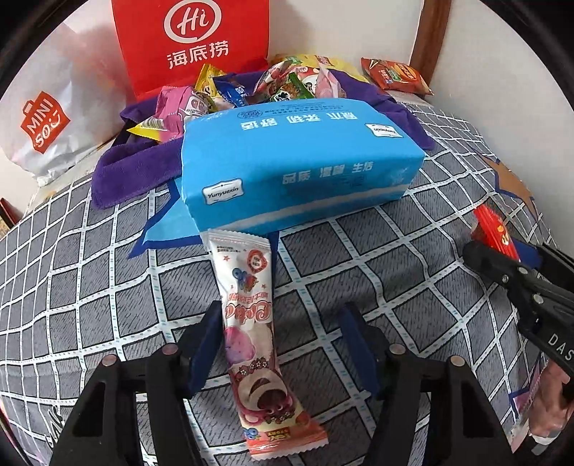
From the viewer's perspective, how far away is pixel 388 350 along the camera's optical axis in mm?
69

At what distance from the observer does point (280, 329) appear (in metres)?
0.11

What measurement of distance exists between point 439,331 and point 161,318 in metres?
0.17

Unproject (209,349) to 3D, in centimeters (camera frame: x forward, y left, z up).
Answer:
(8.1, 3.3, -5.0)

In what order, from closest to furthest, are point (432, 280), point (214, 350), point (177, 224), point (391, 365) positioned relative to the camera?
point (391, 365)
point (214, 350)
point (432, 280)
point (177, 224)

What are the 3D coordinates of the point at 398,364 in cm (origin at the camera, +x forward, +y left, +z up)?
(6.1, -4.0, -4.6)

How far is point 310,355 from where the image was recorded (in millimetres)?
103

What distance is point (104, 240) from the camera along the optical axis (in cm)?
14.1

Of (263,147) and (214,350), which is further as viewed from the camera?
(263,147)

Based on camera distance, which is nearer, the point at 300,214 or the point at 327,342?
the point at 327,342

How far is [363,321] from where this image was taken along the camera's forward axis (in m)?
0.09

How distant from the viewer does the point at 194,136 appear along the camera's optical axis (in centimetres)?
11.8

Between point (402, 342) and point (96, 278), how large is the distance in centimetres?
21.5

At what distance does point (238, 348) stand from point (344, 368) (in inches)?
2.23

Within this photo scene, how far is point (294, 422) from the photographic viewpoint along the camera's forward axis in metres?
0.07

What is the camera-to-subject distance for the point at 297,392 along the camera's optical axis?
90mm

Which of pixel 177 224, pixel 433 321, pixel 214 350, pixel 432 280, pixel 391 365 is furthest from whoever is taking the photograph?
pixel 177 224

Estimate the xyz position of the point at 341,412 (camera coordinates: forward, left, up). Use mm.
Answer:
(81, -28, -89)

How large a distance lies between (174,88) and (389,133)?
0.666ft

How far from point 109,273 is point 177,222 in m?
0.07

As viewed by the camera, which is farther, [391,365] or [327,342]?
[327,342]

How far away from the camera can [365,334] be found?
0.08 m

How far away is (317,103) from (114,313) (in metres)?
0.20
